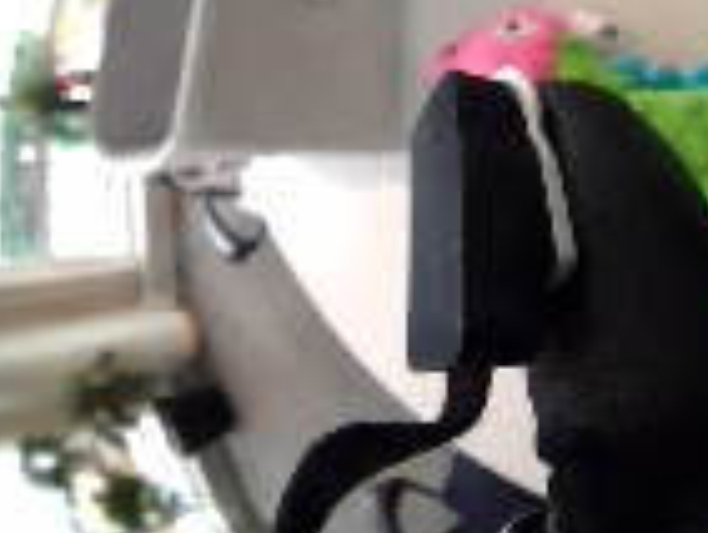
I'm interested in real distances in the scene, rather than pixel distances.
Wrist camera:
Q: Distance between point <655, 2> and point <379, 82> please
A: Just about 6.3 in.
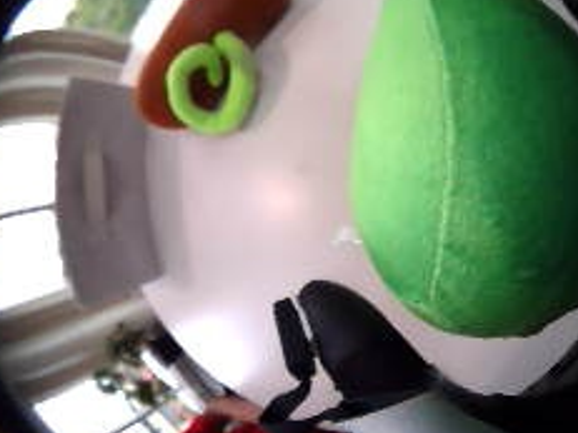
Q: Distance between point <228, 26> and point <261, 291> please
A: Just about 8.7 in.
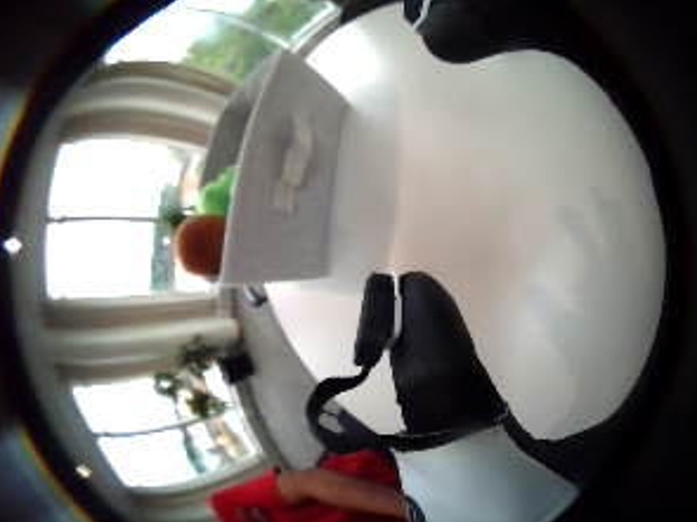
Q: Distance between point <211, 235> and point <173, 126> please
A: Just about 82.3 in.
